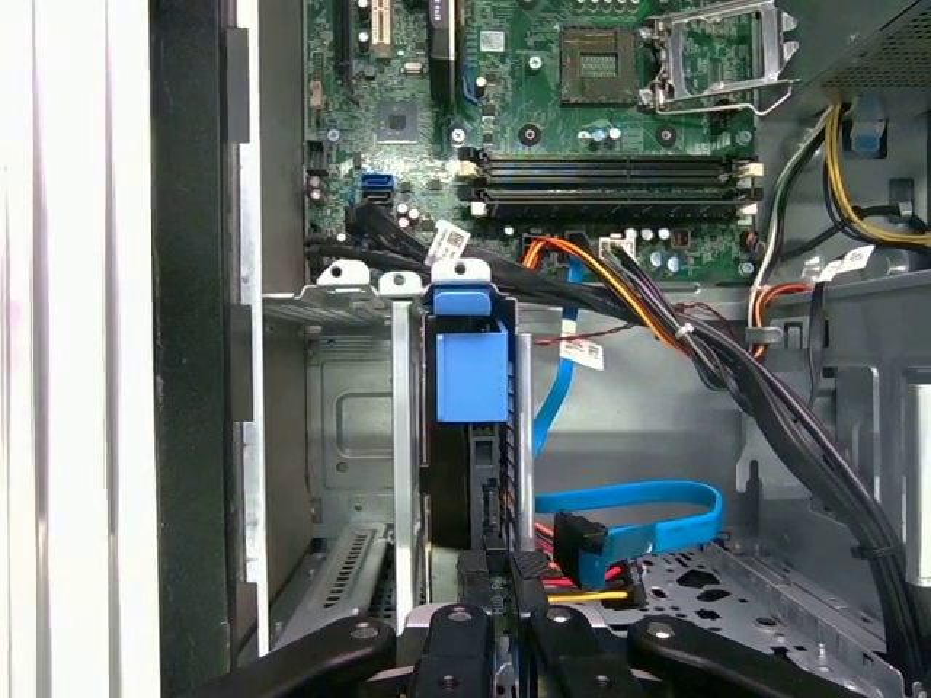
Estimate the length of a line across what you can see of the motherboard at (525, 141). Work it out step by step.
Actual span ≈ 24.5 cm
Edges: (306, 141), (754, 141)
Apparent span = 754 - 306 = 448 px
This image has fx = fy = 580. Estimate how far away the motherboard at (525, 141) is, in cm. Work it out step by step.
Depth = focal length · actual span / apparent span = 580 · 24.5 / 448 = 31.7 cm
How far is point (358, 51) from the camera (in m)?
0.31
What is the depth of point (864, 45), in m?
0.25
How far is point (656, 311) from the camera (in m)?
0.26
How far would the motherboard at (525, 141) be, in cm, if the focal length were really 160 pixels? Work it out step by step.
Depth = focal length · actual span / apparent span = 160 · 24.5 / 448 = 8.8 cm
